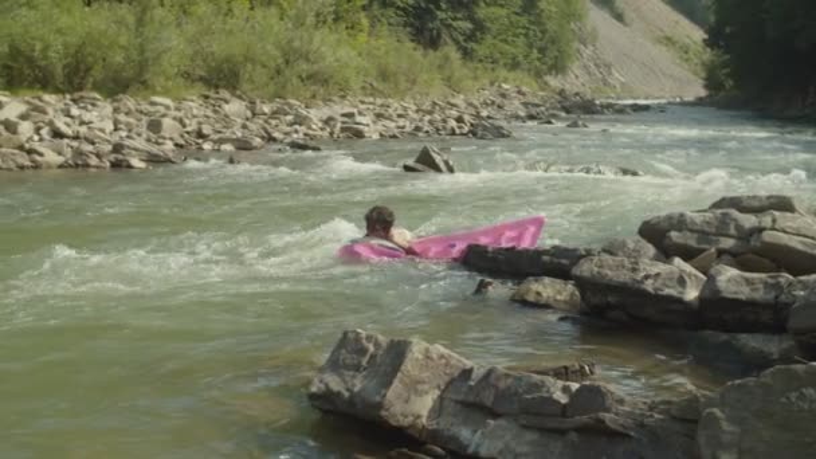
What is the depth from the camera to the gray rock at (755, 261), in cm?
706.2
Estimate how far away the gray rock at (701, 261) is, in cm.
716.8
